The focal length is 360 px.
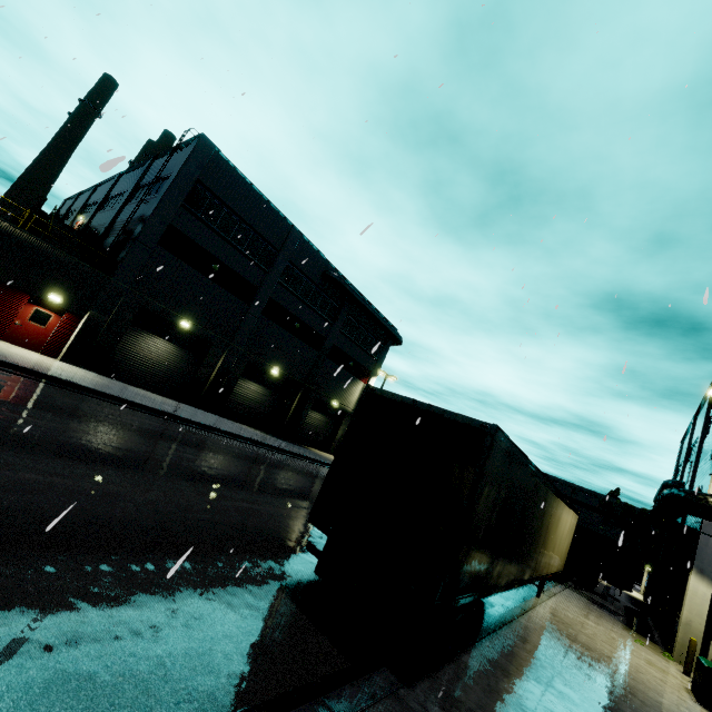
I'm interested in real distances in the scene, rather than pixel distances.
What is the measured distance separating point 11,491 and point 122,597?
295 centimetres

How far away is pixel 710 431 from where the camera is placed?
21203 millimetres

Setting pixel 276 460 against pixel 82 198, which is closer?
pixel 276 460

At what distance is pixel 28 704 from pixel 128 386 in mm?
19883

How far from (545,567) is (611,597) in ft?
56.9

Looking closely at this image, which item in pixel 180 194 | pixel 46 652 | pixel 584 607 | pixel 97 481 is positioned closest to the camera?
pixel 46 652

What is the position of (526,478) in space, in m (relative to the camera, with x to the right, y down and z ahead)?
(3.70, 2.67, 7.72)

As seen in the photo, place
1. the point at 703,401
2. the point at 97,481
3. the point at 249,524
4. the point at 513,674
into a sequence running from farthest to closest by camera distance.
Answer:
the point at 703,401, the point at 249,524, the point at 97,481, the point at 513,674

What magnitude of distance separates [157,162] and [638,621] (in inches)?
1614

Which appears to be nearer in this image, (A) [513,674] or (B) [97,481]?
(A) [513,674]

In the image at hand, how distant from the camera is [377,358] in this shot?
124 ft

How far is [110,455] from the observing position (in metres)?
9.13

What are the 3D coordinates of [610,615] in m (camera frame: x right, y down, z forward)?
(12.05, 12.31, 16.88)

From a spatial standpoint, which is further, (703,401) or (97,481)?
(703,401)

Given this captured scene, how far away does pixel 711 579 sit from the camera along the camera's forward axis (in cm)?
1384

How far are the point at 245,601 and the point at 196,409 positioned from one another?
770 inches

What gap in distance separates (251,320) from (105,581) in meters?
22.2

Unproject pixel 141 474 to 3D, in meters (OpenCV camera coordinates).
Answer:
(-5.30, 2.93, 8.81)

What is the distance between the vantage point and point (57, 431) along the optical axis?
9141 millimetres

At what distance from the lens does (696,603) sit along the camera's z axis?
13781 millimetres

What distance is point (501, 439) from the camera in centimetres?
584

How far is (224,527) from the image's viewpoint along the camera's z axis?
789 centimetres

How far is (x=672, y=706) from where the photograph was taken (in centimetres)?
859
